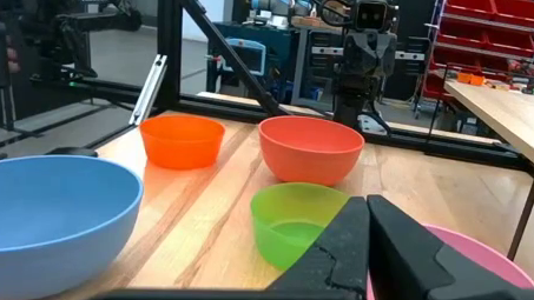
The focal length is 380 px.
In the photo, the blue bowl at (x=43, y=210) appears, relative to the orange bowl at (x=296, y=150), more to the left.
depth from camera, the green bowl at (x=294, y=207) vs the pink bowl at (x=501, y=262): farther
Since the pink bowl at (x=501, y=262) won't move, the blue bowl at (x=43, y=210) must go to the right in the image to meet it.
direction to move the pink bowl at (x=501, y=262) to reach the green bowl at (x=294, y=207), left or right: left
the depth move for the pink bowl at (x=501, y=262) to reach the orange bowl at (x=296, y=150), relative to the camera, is farther
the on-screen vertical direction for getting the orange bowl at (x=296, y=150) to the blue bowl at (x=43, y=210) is down
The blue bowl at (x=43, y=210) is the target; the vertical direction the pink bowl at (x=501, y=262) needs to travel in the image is up.
